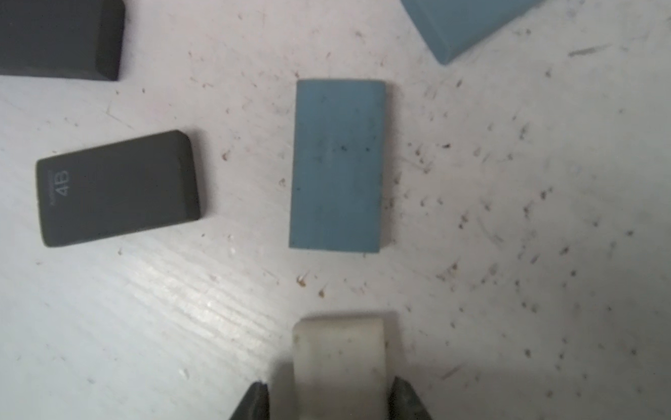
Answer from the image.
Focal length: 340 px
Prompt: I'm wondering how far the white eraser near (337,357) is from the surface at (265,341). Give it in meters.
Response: 0.023 metres

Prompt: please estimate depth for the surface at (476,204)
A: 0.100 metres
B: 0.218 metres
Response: A

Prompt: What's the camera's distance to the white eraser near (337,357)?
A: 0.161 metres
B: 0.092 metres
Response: B

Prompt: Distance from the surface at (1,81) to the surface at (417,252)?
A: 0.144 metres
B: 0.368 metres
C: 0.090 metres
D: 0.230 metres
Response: A

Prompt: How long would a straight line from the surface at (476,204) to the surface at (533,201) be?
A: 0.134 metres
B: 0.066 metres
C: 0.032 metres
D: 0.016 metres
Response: D

